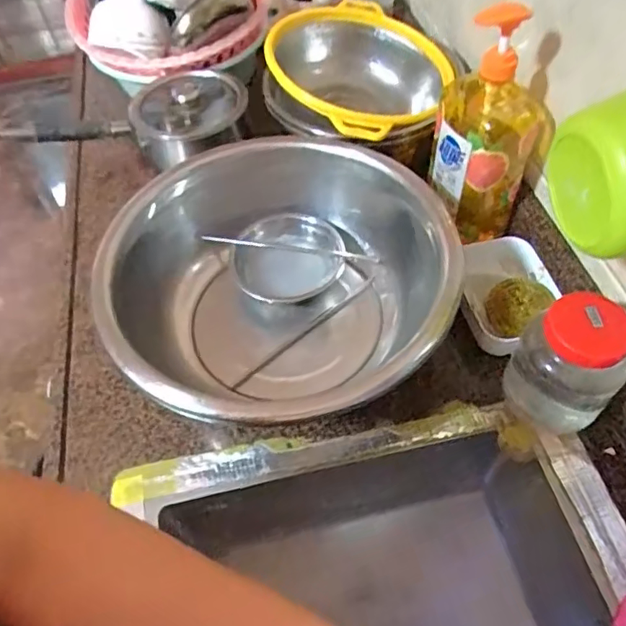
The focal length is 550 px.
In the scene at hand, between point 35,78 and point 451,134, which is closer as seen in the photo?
point 451,134

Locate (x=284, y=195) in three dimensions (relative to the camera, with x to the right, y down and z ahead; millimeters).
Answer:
(-38, -156, 724)

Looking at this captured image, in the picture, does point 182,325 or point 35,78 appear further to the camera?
point 35,78

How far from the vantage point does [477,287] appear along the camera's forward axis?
677 mm

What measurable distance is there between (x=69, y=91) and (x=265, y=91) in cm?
189.1

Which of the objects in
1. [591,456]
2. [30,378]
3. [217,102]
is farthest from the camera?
[30,378]

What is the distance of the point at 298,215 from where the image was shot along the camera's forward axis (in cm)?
73.3

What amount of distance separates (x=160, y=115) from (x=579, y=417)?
0.709 metres

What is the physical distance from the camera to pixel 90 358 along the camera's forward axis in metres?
0.674

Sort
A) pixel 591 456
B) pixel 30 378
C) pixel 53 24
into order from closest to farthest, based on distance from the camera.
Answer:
pixel 591 456 → pixel 30 378 → pixel 53 24

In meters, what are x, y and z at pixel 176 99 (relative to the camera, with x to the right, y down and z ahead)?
(-0.196, -0.305, 0.782)

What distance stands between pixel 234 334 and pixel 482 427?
318 millimetres

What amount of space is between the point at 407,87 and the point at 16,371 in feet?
4.421

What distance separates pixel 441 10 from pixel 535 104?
401 millimetres

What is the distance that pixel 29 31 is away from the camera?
220.8cm

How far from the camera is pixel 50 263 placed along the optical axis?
1707 mm

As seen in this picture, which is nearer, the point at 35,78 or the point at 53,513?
the point at 53,513

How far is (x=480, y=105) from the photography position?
0.600 meters

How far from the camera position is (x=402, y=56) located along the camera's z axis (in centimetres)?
81.9

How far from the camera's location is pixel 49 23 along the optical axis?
7.079 ft

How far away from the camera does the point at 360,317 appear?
0.682m

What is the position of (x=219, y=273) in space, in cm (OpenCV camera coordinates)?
(-12.1, -5.1, 70.8)

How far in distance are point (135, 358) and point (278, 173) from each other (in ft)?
1.052
